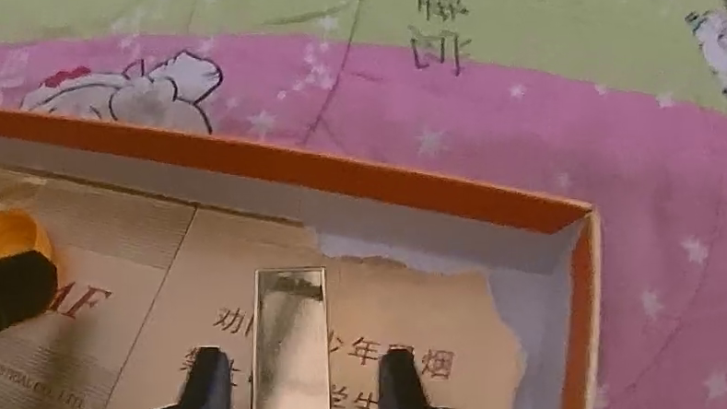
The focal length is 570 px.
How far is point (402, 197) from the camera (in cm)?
14.3
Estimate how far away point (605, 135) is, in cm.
17.9
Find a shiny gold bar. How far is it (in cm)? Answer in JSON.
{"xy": [290, 333], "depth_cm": 13.0}
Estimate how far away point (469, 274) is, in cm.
14.8
